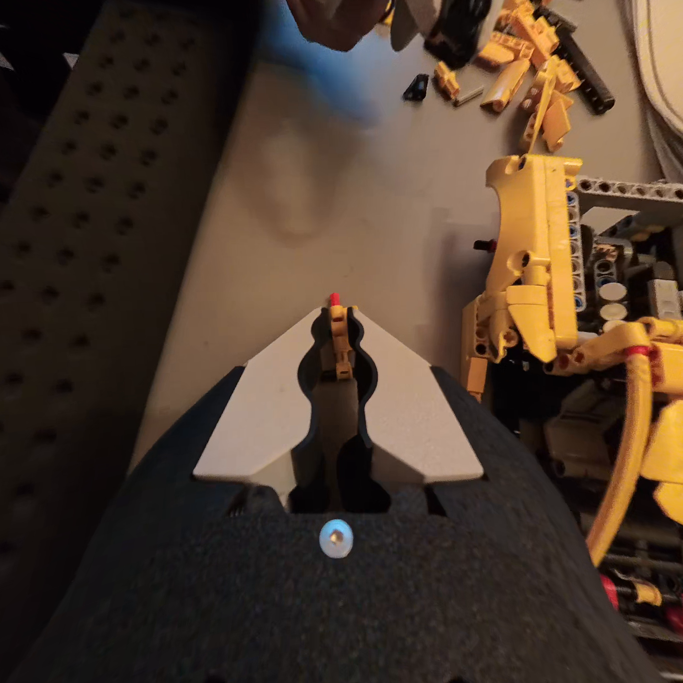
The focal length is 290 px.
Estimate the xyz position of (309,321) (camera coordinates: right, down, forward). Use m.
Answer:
(-0.013, -0.008, 0.119)

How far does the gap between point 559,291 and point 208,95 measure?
8.59 inches

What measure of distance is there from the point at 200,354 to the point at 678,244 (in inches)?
9.45

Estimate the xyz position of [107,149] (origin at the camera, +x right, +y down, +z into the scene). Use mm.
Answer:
(-131, -107, 160)

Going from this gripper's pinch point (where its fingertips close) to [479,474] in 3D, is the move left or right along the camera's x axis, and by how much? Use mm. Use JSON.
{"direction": "right", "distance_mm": 32}

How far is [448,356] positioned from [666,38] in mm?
280

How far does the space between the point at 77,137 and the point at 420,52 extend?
8.94 inches

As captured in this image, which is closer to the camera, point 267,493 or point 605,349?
point 267,493

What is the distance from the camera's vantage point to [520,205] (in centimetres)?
12.3

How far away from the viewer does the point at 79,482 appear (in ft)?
0.41

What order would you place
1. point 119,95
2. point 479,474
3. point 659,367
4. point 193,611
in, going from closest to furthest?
point 193,611, point 479,474, point 659,367, point 119,95

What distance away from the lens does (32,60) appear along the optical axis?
0.863 ft

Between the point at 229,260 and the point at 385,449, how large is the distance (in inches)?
5.62

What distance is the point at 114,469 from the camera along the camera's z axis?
0.13 m

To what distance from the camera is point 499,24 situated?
19.9 centimetres

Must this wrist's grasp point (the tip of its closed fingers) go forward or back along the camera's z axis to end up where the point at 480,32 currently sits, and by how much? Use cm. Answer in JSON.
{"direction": "back", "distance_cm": 7.4}

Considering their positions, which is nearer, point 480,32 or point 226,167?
point 480,32

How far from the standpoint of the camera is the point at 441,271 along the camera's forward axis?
165 mm

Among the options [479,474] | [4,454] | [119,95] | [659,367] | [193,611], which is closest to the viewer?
[193,611]

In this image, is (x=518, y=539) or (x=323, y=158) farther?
(x=323, y=158)

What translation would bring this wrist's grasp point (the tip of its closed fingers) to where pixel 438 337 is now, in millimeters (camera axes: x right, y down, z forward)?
(53, 13, 3)

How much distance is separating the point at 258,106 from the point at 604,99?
22.3 cm

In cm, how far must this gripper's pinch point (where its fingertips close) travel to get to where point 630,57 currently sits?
27.8

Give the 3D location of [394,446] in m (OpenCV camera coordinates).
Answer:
(0.013, 0.025, 0.069)

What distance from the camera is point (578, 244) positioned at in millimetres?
119

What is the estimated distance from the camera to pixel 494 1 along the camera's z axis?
77 millimetres

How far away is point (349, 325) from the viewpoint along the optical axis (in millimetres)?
129
